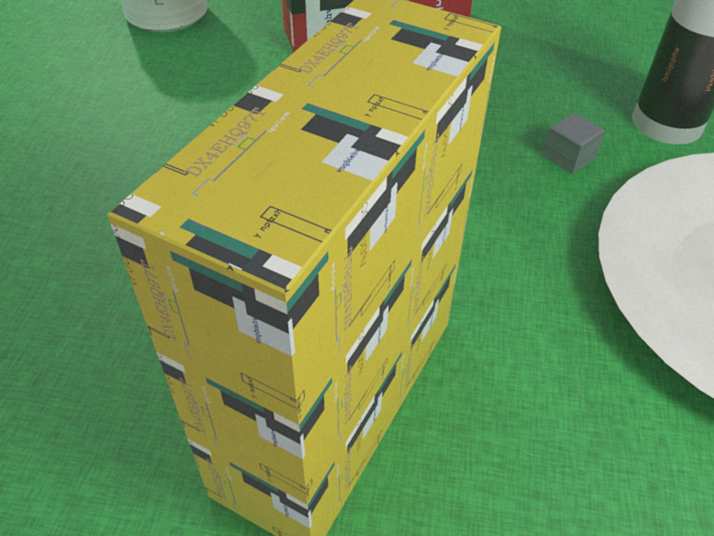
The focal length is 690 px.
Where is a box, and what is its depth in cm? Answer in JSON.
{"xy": [312, 254], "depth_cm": 19.1}
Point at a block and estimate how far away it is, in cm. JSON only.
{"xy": [573, 143], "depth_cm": 50.6}
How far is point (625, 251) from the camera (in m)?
0.448
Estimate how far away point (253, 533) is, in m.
0.339
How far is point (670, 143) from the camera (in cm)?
54.9
